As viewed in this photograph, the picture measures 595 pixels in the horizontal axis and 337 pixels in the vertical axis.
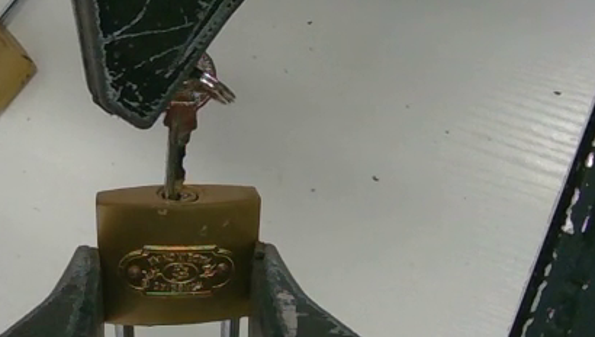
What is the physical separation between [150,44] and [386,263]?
28.4 cm

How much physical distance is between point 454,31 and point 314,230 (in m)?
0.144

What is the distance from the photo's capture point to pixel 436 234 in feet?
1.233

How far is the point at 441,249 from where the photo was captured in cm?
37.4

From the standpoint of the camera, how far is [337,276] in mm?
387

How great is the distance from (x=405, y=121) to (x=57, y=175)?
0.253 meters

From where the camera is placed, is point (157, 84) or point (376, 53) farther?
point (376, 53)

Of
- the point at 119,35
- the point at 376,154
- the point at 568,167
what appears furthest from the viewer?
the point at 376,154

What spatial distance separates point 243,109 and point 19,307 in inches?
8.86

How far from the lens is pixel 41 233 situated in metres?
0.448

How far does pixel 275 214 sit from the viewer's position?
0.402m

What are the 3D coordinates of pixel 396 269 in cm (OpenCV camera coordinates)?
(5.6, 5.9, 37.9)

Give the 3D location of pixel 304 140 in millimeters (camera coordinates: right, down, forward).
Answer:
(2, -18, 405)

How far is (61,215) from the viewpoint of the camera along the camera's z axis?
0.445m

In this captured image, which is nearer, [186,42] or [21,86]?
[186,42]

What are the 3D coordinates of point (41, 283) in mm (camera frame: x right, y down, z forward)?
(-190, 86, 442)

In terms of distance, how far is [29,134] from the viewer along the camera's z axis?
1.522 feet

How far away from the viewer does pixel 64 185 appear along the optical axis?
44.9 centimetres

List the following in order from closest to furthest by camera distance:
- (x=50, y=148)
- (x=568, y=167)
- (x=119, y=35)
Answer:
(x=119, y=35) → (x=568, y=167) → (x=50, y=148)

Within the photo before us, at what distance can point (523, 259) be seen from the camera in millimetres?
363

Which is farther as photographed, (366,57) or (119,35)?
(366,57)

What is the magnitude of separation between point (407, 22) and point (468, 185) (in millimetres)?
105
